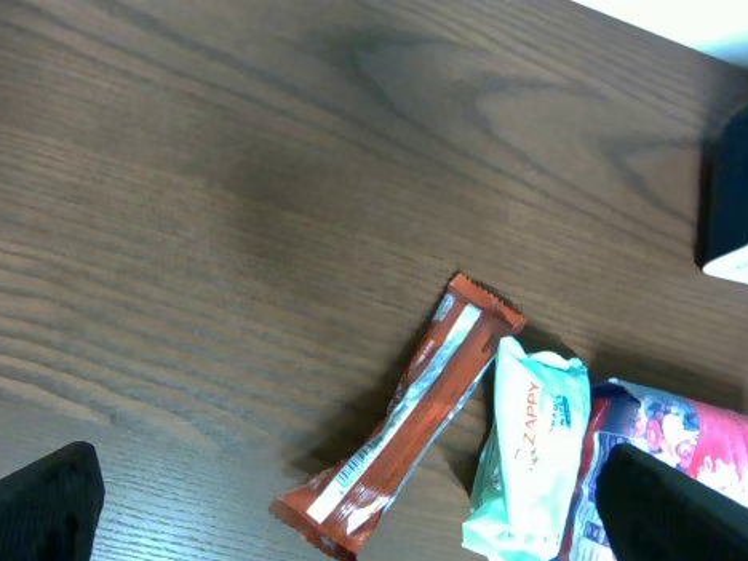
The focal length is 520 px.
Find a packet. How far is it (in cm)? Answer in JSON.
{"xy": [333, 509], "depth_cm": 25.4}
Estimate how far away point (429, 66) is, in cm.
33.9
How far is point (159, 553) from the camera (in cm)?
27.1
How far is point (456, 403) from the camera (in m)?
0.279
